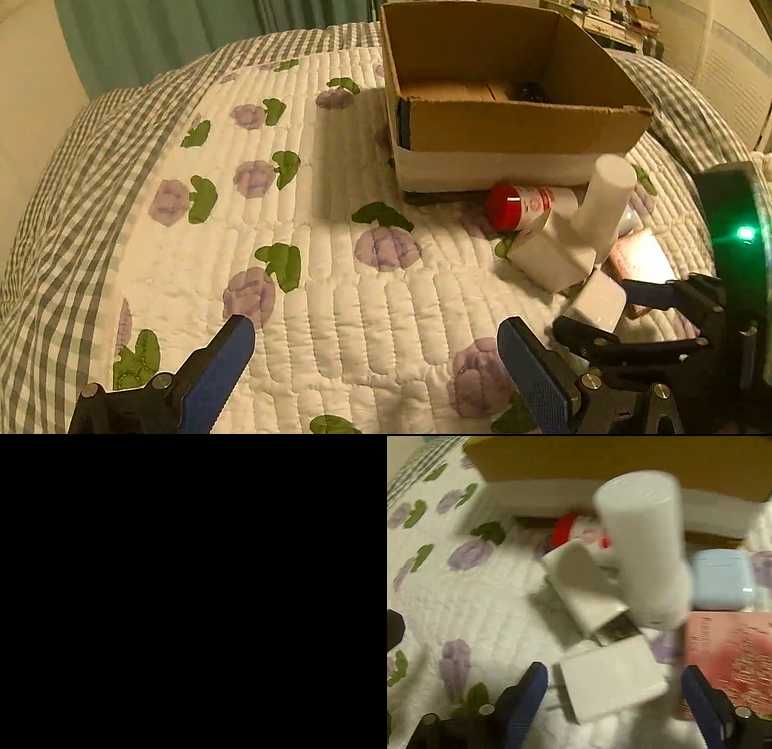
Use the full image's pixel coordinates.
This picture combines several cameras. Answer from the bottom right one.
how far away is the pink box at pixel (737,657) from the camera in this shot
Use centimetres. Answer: 10.0
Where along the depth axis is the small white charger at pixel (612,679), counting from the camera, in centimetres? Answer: 10.7
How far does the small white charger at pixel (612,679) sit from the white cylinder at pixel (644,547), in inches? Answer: 2.7
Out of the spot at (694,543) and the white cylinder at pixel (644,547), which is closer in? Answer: white cylinder at pixel (644,547)
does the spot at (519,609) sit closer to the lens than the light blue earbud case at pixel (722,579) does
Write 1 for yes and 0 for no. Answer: 0
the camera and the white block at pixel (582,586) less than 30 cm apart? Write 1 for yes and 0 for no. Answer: 1
